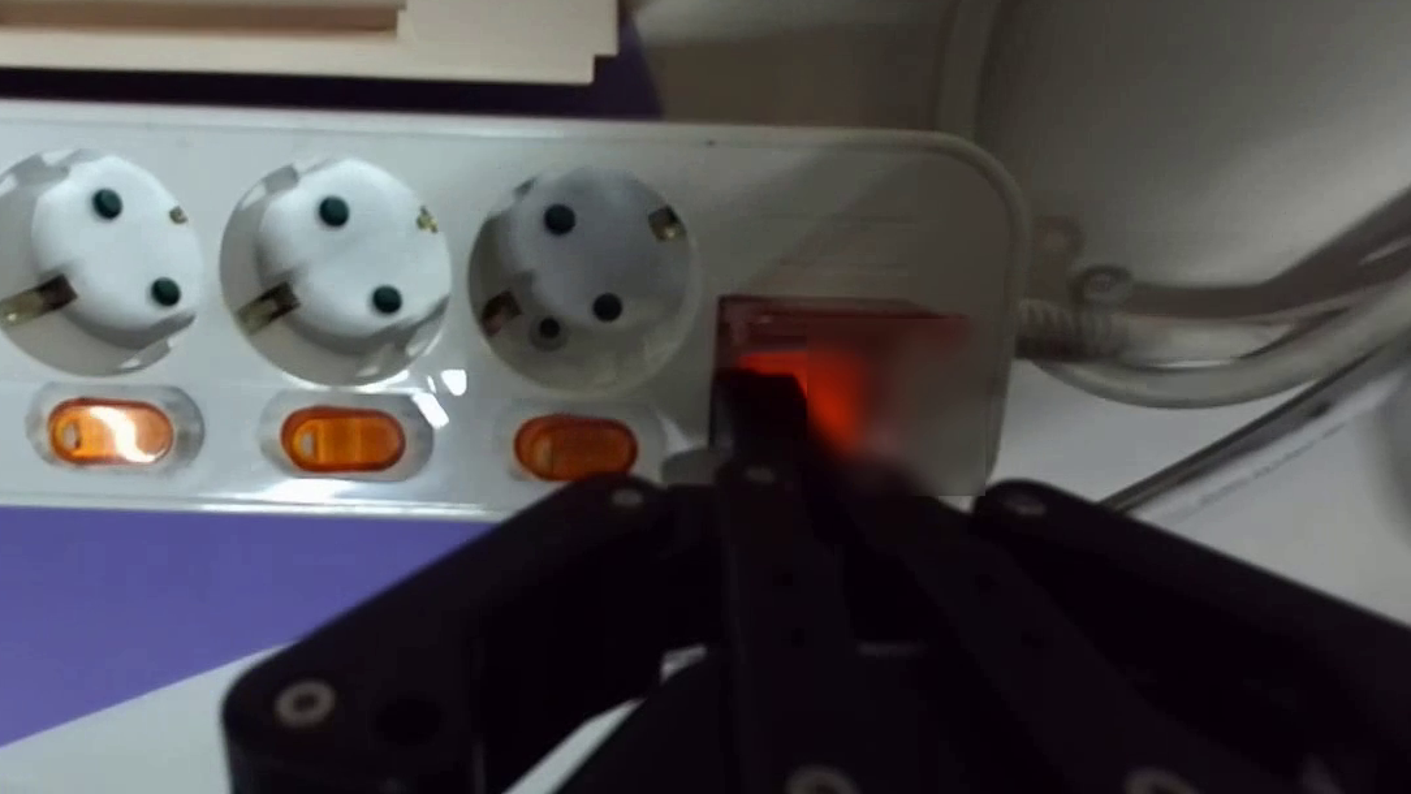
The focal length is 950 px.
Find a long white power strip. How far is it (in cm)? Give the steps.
Pixel: (130, 229)
Endpoints: (377, 513), (390, 116)
Apparent size = sqrt((390 - 377)**2 + (513 - 116)**2) = 397 px
True size ~ 7.2 cm
Distance = focal length * true size / apparent size = 950 * 7.2 / 397 = 17.2 cm
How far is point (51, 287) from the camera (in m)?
0.179
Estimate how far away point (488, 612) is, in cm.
9.8
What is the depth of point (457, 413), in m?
0.171
